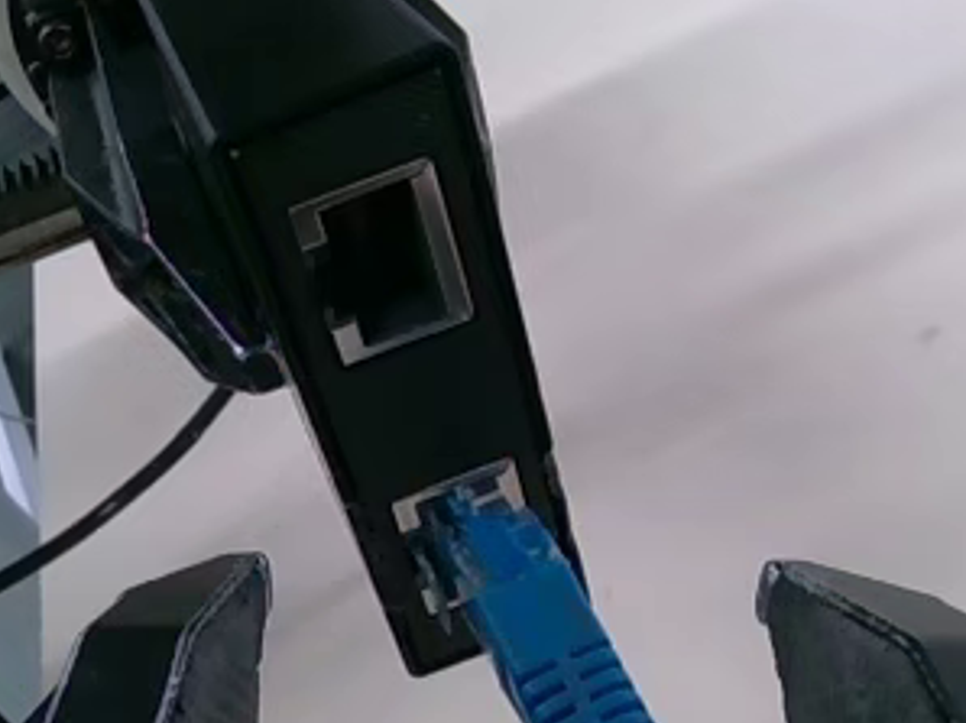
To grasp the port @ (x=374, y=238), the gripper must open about 1.2 centimeters.
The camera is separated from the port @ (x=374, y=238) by 10.9 centimeters.
